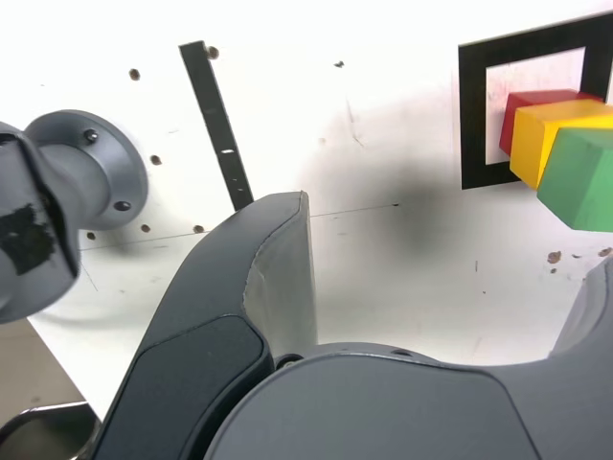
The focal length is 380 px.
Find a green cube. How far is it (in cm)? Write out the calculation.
Pixel: (576, 189)
Endpoints: (575, 128), (575, 228)
Apparent span = 228 − 128 = 100 px
Real span ≈ 5.0 cm
Depth = focal length × real span ÷ apparent span = 380 × 5.0 ÷ 100 = 19.0 cm
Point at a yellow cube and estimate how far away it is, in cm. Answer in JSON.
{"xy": [537, 125], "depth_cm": 20.7}
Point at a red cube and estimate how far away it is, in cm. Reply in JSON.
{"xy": [529, 98], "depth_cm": 24.8}
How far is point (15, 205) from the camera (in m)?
0.215
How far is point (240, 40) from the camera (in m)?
0.262
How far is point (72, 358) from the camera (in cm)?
44.6
